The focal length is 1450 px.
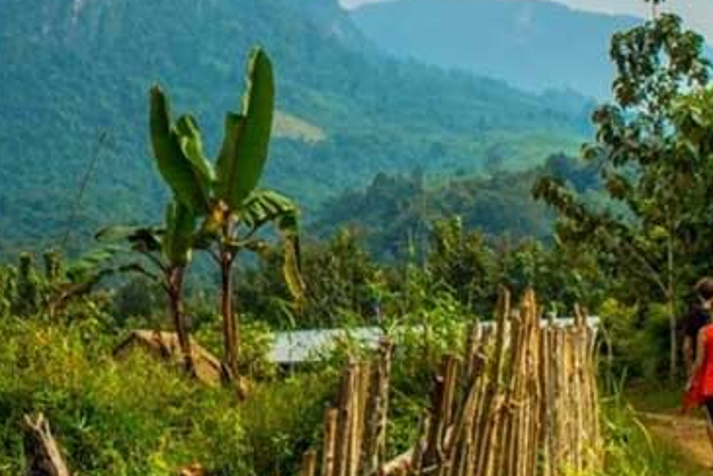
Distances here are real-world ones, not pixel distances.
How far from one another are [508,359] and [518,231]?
71.4 meters

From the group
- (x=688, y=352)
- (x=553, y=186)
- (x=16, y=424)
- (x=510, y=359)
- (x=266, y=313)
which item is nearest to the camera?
(x=510, y=359)

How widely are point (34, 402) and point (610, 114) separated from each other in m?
11.6

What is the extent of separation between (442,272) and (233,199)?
9.19 meters

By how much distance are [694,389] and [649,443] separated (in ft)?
1.79

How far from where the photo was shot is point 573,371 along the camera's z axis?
762 centimetres

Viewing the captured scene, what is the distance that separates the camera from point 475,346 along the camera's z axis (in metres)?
5.27

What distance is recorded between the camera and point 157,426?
9181 millimetres

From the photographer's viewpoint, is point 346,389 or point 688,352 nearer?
point 346,389

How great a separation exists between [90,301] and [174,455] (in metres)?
8.56

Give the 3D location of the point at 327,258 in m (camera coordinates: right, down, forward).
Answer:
(-0.67, 0.46, 33.03)

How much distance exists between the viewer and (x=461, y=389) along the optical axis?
5071mm

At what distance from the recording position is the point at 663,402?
17970mm

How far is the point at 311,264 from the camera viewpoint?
31.1 m

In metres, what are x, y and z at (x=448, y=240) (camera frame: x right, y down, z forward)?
(1.37, 0.04, 22.01)

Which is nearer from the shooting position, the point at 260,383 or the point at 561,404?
the point at 561,404

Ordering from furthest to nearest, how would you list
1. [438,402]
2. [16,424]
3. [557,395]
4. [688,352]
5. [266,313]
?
[266,313], [688,352], [16,424], [557,395], [438,402]

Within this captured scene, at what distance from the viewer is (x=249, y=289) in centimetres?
3675

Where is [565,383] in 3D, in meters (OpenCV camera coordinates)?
(1.02, 0.71, 7.23)

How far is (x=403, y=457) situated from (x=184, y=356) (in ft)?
22.5

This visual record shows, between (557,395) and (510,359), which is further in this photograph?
(557,395)

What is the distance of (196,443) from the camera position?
838cm

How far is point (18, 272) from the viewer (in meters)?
27.3
